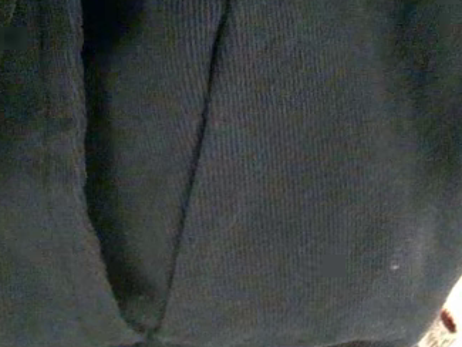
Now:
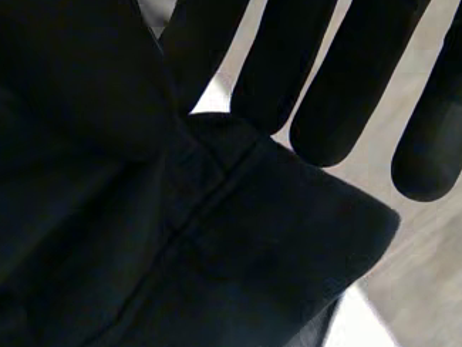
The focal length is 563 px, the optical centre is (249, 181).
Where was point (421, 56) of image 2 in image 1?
out of view
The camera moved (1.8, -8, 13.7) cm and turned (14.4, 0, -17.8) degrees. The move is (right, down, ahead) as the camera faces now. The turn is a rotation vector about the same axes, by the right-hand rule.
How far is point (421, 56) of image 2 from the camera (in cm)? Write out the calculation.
In image 1: out of view, so can't triangulate
Depth ≈ 58.3 cm
